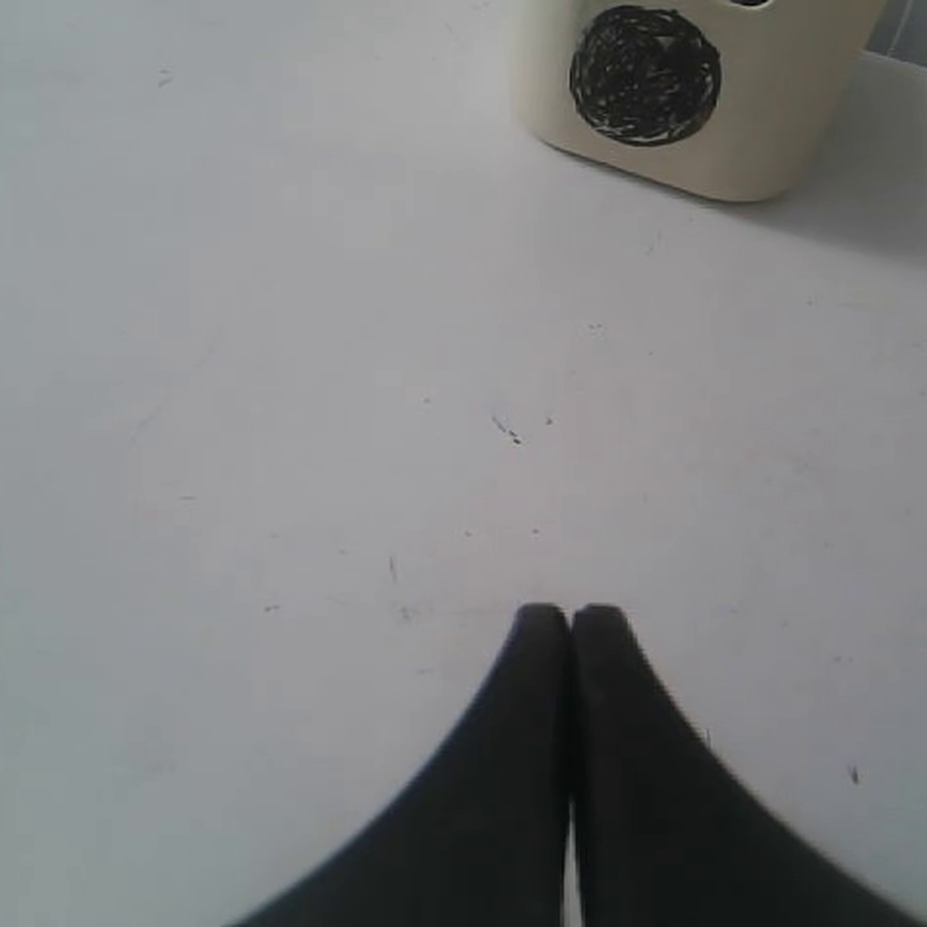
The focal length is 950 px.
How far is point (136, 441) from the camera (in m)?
0.257
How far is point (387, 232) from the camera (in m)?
0.354
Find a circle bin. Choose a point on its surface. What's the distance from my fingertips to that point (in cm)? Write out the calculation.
Where the fingertips would meet: pixel (569, 674), depth ≈ 12.0 cm
Circle bin: pixel (674, 116), depth ≈ 37.7 cm
Forward = object depth − fingertip depth = 37.7 − 12.0 = 25.7 cm
Right of the fingertips ≈ 4.5 cm
Down from the fingertips ≈ -15.2 cm
Total distance = √(forward² + right² + down²) = √(25.7² + 4.5² + (-15.2)²) = 30.2 cm
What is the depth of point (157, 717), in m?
0.204
